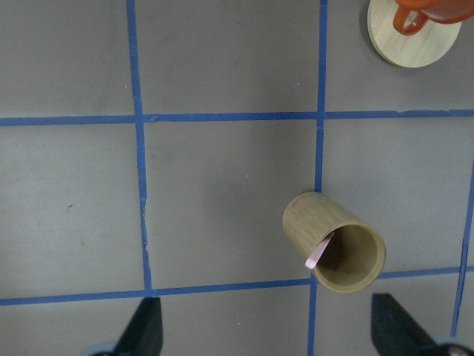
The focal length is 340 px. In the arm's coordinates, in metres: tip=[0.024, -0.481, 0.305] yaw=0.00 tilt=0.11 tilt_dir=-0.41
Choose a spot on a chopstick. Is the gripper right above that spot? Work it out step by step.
Chopstick: at (319, 251)
Spot straight below the gripper: (224, 190)
Offset right in the image ≈ 0.094 m
Offset up in the image ≈ -0.049 m
Image right, in the arm's axes = (cos(yaw), sin(yaw)) = (cos(0.00), sin(0.00)) = (1.000, 0.000)
Image up, in the arm's axes = (-sin(yaw), cos(yaw)) = (0.000, 1.000)
Move = offset right * image right + offset up * image up = 0.094 * (1.000, 0.000) + (-0.049) * (0.000, 1.000) = (0.094, -0.049) m
Target = tip + move = (0.024, -0.481) + (0.094, -0.049) = (0.118, -0.530) m
Distance to move = sqrt(0.094^2 + (-0.049)^2) = 0.106 m
Lined up (within 0.02 m)? 0.106 >= 0.02, so no
